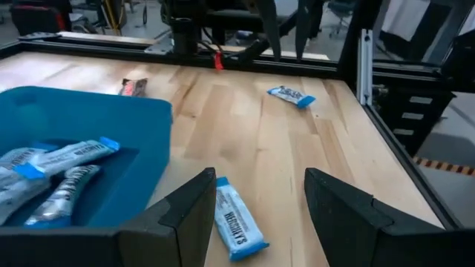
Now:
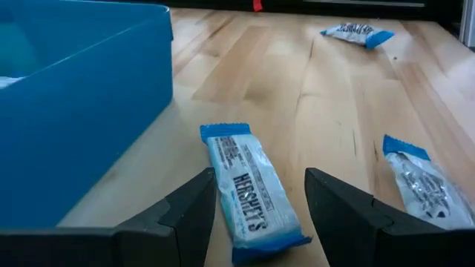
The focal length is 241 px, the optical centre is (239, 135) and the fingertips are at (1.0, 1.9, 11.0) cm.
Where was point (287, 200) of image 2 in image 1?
[255, 224]
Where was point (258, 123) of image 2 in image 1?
[232, 175]
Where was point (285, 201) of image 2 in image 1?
[254, 225]
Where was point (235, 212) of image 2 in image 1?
[228, 234]
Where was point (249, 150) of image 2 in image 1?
[230, 197]
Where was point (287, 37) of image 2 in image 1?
[243, 96]
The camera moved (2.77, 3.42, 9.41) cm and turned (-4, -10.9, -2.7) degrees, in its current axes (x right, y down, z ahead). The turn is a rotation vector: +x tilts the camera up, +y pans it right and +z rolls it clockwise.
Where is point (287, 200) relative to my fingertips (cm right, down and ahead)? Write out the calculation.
Same point in image 1: (255, 224)
Lens distortion: small, but there's too little parallax to triangulate reliably
Estimated depth ≈ 11.0 cm
Right of the camera = (x - centre x) · depth / focal length = (287 - 239) · 11.0 / 241 = 2.2 cm
Down from the camera = (y - centre y) · depth / focal length = (200 - 135) · 11.0 / 241 = 3.0 cm
Offset = (right, down, depth) - fingertips = (2.2, 3.0, 11.0) - (1.0, 1.9, 11.0) = (1.2, 1.1, 0.0) cm
Between the fingers? maybe
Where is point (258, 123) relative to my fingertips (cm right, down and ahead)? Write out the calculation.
Same point in image 1: (232, 175)
Lens distortion: small
Corrected for the turn = (232, 175) rotated by (4, 10.9, 2.7) degrees = (277, 159)
Shift in y = 159 - 123 = 36 px
Pixels from centre = 159 - 135 = 24 px
Depth = (focal length · move down - pixels from centre · move ahead) / shift = (241 · 3.42 - 24 · 9.41) / 36 = (824.22 - 225.84) / 36 = 598.38 / 36 = 16.6 cm
Right of the camera = (x - centre x) · depth / focal length = (258 - 239) · 16.6 / 241 = 1.3 cm
Down from the camera = (y - centre y) · depth / focal length = (123 - 135) · 16.6 / 241 = -0.8 cm
Offset = (right, down, depth) - fingertips = (1.3, -0.8, 16.6) - (1.0, 1.9, 11.0) = (0.3, -2.7, 5.6) cm
Between the fingers? no
